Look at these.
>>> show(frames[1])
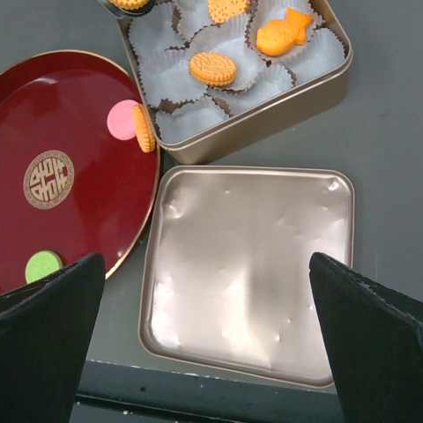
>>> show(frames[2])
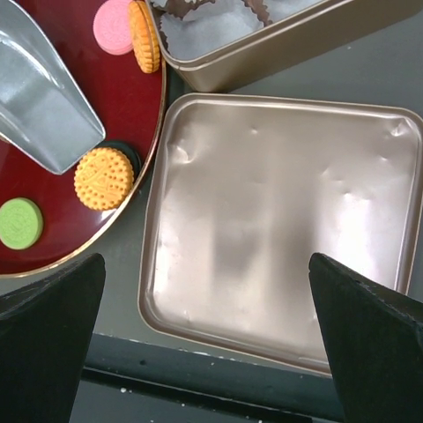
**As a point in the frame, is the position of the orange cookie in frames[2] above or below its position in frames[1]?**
below

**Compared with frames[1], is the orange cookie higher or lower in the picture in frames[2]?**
lower

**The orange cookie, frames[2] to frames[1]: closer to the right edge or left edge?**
right edge

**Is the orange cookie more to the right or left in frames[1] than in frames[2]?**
right

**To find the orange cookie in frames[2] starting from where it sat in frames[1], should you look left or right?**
left

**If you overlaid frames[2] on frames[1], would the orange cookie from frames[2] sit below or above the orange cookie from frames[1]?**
below

